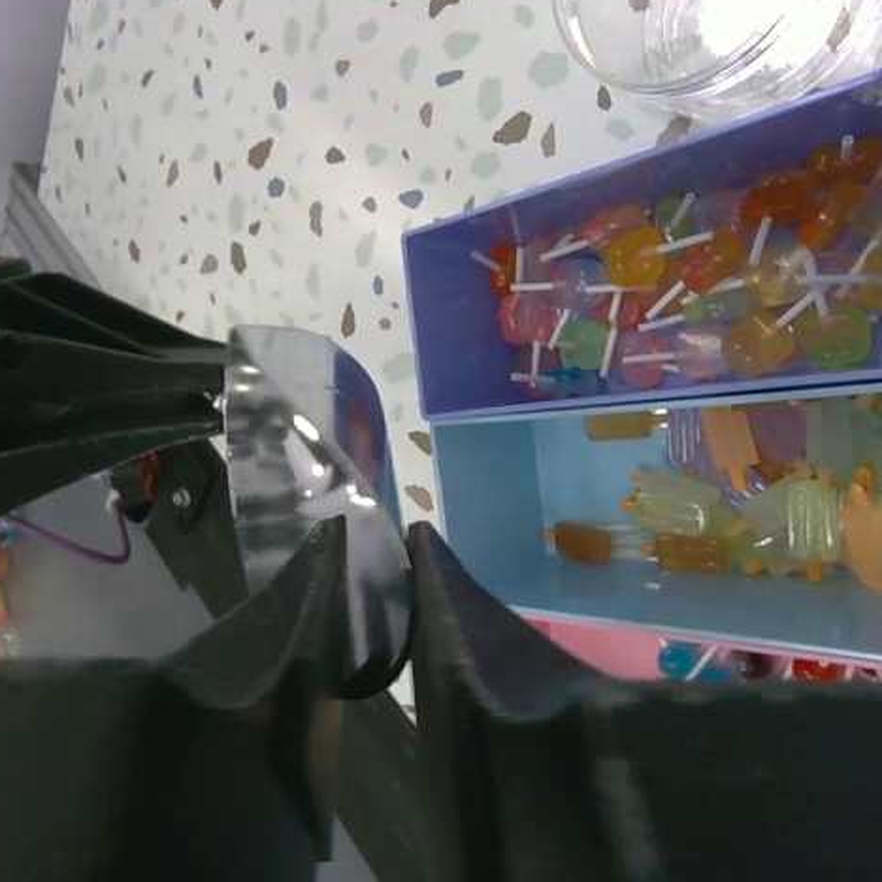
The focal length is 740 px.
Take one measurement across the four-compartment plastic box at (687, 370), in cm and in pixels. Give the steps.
Physical size: about 15.0 cm
Edge pixels: (687, 142), (687, 636)
Size in the image = 636 - 142 = 494 px
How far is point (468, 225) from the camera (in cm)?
27.8
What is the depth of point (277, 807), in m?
0.061
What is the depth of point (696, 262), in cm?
25.8
